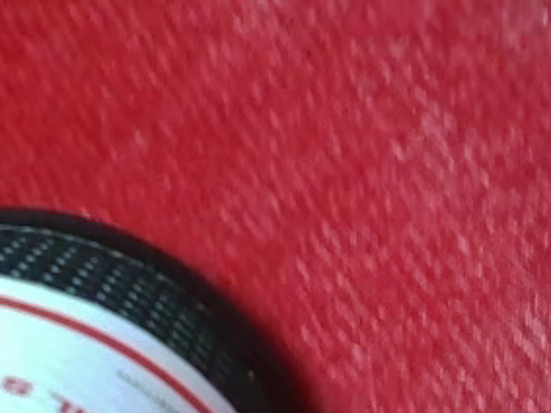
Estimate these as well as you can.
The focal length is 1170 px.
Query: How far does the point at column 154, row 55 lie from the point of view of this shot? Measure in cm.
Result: about 16.1 cm
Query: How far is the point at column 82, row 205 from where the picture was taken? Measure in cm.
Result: about 16.4 cm
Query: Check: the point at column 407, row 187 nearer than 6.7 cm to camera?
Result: no
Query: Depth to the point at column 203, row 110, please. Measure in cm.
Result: about 16.1 cm
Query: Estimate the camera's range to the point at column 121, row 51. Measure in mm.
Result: about 162 mm
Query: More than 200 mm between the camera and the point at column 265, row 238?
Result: no
